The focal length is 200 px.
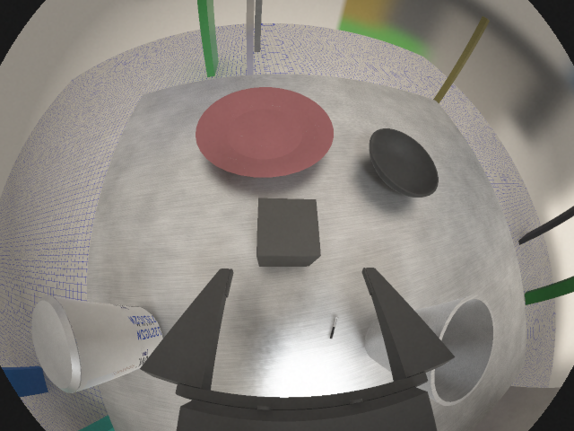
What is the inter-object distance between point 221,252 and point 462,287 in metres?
0.331

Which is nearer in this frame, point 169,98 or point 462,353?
point 462,353

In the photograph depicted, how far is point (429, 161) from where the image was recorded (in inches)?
9.87

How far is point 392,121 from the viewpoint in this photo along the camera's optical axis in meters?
0.324

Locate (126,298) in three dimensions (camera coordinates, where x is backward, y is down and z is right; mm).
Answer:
(-162, 94, -182)

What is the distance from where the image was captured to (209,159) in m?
0.218

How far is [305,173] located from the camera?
24.8 cm

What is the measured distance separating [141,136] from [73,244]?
1.354m

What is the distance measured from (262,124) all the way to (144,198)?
0.637 feet

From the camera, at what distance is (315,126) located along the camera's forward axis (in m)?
0.271

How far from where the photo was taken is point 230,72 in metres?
1.613

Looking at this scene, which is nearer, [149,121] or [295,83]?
[149,121]

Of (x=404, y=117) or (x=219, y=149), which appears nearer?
(x=219, y=149)

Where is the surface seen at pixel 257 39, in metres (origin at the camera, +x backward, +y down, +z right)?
(-1.726, -2.072, -0.344)

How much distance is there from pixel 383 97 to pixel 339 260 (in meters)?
0.385

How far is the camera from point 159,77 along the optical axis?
1577mm

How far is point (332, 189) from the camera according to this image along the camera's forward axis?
0.796ft
